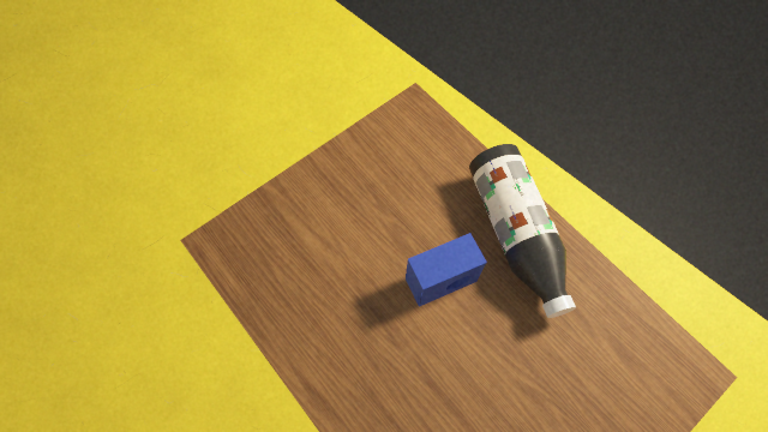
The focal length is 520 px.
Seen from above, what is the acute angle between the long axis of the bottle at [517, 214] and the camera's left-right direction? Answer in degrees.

About 74 deg

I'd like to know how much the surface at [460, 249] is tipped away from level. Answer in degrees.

About 0 deg

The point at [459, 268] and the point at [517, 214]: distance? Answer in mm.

About 90mm

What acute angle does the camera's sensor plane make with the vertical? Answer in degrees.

About 64 deg

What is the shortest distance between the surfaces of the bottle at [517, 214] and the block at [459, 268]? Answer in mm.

About 33mm

